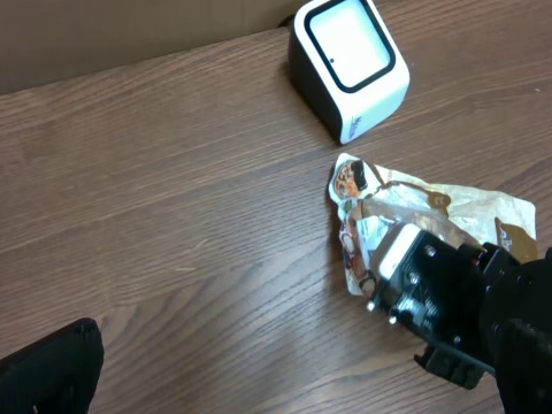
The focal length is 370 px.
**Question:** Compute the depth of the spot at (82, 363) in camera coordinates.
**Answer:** 8.2 cm

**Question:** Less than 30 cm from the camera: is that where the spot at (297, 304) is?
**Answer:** no

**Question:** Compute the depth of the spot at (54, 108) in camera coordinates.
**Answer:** 40.1 cm

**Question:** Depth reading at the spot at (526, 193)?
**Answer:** 40.0 cm

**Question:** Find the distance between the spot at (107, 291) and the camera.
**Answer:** 35.2 cm

